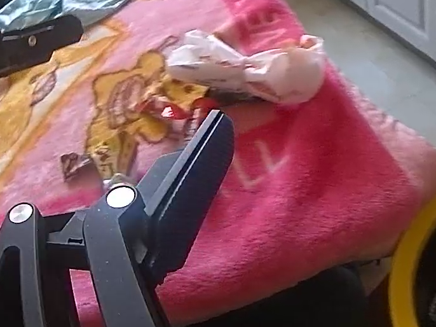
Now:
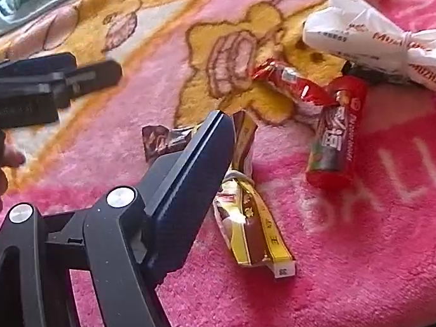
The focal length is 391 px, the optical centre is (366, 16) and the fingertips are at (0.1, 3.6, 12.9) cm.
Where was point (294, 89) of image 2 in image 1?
[162, 112]
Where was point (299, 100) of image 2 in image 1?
[170, 122]
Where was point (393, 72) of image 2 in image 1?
[238, 91]
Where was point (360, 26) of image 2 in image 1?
[208, 56]
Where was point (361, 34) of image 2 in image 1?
[209, 63]
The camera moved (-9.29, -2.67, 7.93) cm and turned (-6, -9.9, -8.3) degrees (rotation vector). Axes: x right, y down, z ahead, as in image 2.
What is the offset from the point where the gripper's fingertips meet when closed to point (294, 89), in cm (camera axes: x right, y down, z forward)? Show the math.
Same point in image 1: (162, 112)
Lens distortion: too large to triangulate
Depth by eye ≈ 30.4 cm
Right of the camera ≈ -5.7 cm
Down from the camera ≈ 5.8 cm
From the fingertips = (right, down, depth) - fingertips = (-5.7, 5.8, 30.4) - (0.1, 3.6, 12.9) = (-5.8, 2.2, 17.5) cm
Between the fingers? no
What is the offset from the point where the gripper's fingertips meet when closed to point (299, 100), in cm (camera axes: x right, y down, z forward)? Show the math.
Same point in image 1: (170, 122)
Lens distortion: too large to triangulate
Depth by eye ≈ 32.0 cm
Right of the camera ≈ -5.7 cm
Down from the camera ≈ 7.1 cm
From the fingertips = (right, down, depth) - fingertips = (-5.7, 7.1, 32.0) - (0.1, 3.6, 12.9) = (-5.8, 3.5, 19.1) cm
Between the fingers? no
